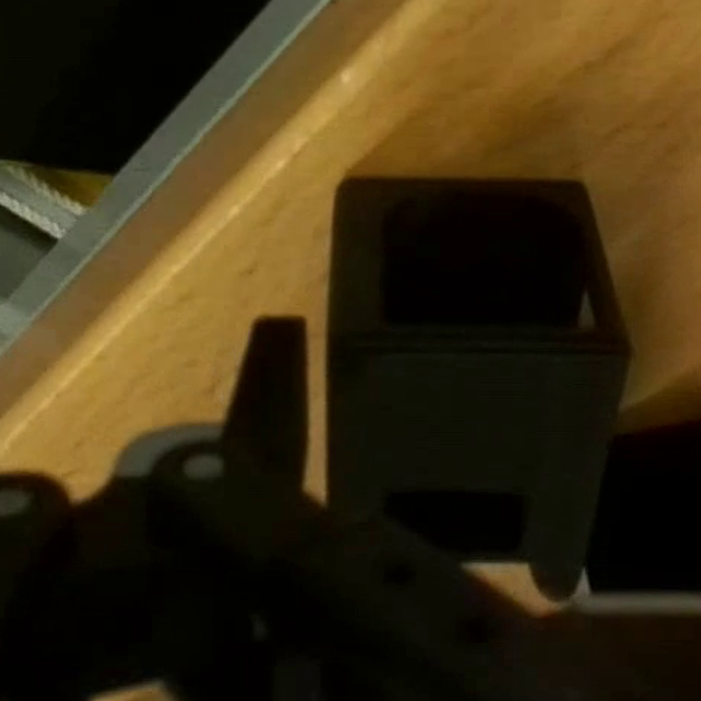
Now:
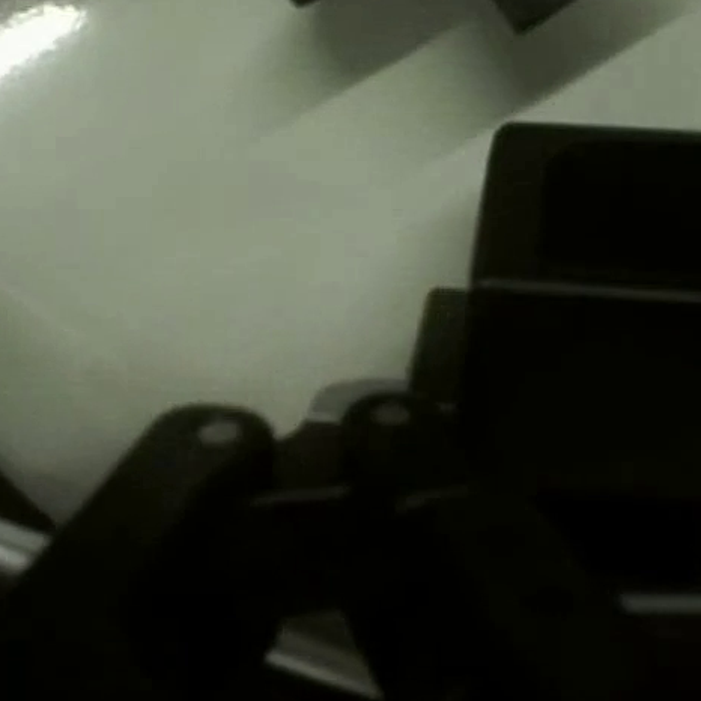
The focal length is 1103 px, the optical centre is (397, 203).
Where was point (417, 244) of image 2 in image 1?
out of view
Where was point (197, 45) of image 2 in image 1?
out of view
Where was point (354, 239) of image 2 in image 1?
out of view
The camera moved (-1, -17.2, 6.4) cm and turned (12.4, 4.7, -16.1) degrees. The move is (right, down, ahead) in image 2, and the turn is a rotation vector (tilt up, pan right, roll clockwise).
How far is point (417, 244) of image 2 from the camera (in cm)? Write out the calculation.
Match in image 1: out of view, so can't triangulate
Estimated depth ≈ 20.5 cm
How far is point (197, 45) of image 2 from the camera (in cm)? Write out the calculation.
Match in image 1: out of view, so can't triangulate
Estimated depth ≈ 19.2 cm
